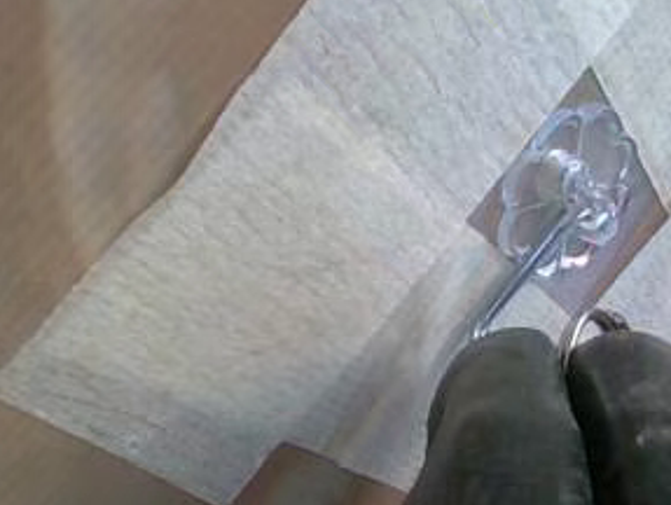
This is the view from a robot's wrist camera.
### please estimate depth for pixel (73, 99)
I'd say 80 millimeters.

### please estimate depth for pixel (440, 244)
I'd say 108 millimeters.

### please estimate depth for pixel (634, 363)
I'd say 95 millimeters.

